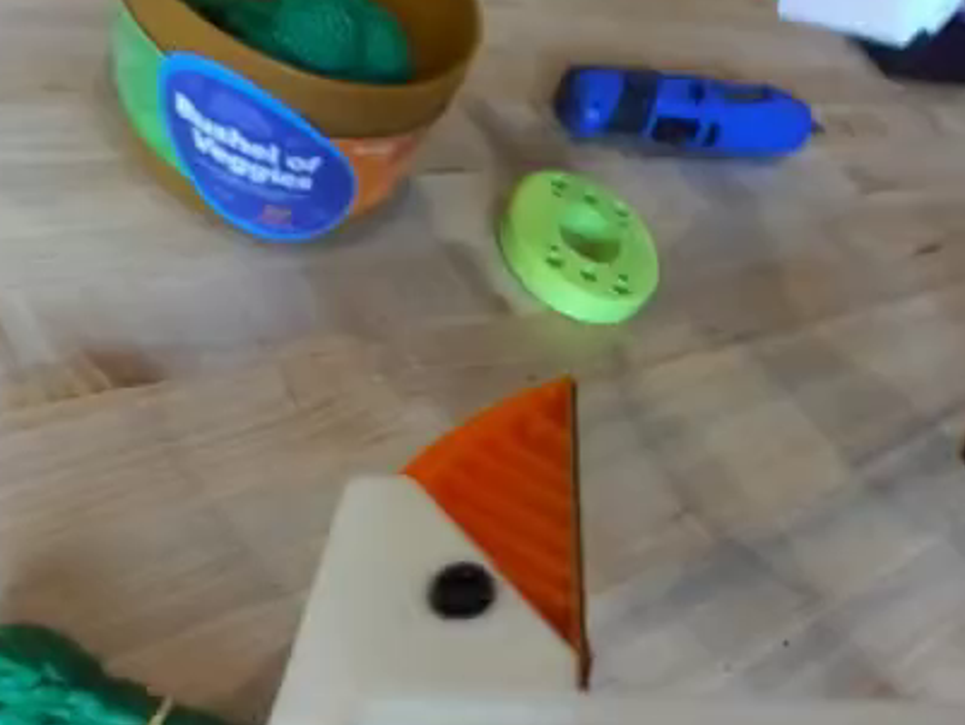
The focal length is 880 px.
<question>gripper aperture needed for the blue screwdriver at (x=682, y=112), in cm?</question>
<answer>around 4.5 cm</answer>
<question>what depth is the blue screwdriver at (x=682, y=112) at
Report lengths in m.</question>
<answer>around 0.531 m</answer>
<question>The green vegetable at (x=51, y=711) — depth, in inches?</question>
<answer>around 9.2 in</answer>
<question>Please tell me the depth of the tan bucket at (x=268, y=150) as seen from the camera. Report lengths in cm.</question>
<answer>around 32.0 cm</answer>
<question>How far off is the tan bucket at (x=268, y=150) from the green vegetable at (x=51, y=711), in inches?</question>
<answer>around 7.7 in</answer>
